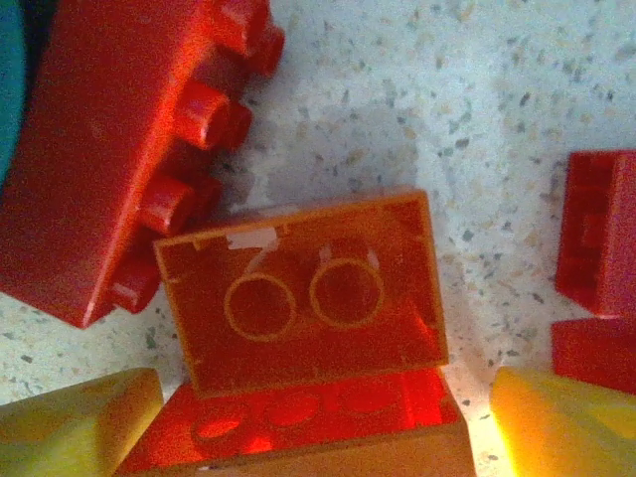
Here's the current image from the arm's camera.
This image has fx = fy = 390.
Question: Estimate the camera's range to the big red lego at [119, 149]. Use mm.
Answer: 57 mm.

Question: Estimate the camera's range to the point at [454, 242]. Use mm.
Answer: 87 mm.

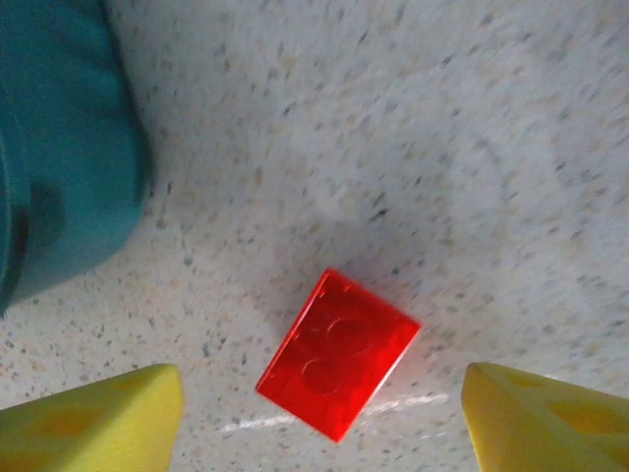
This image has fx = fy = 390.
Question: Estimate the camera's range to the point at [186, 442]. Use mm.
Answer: 162 mm.

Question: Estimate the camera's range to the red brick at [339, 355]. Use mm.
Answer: 115 mm.

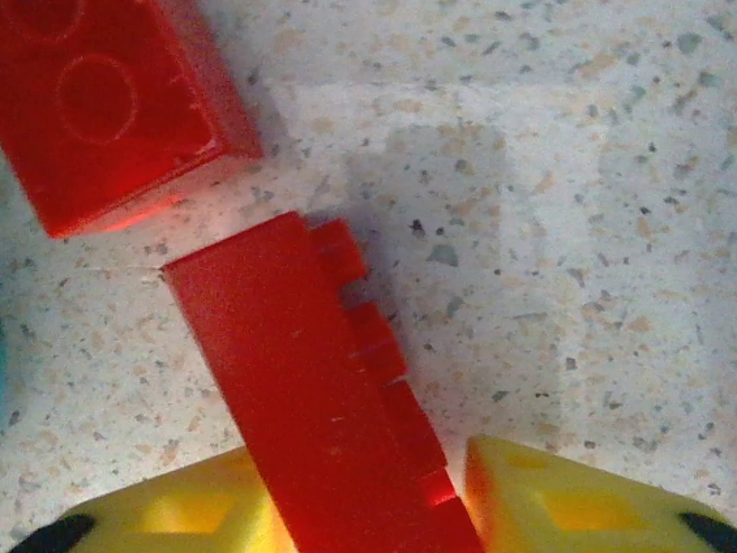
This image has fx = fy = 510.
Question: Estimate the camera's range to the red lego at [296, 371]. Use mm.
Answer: 71 mm.

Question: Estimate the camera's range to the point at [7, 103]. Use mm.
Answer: 75 mm.

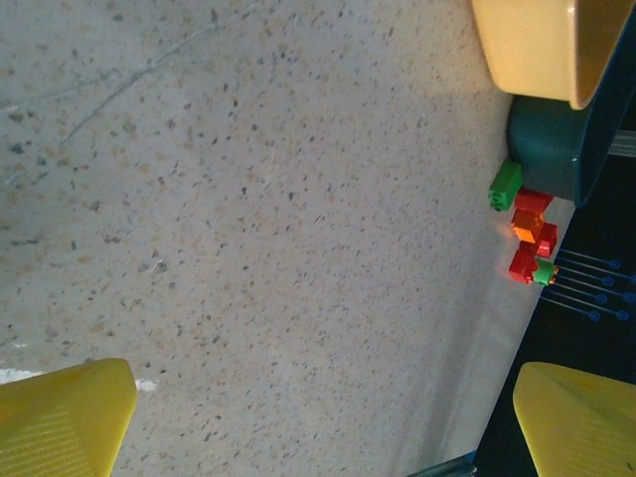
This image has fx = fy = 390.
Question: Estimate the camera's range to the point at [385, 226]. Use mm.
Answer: 254 mm.

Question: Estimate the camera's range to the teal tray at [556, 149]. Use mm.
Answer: 334 mm.

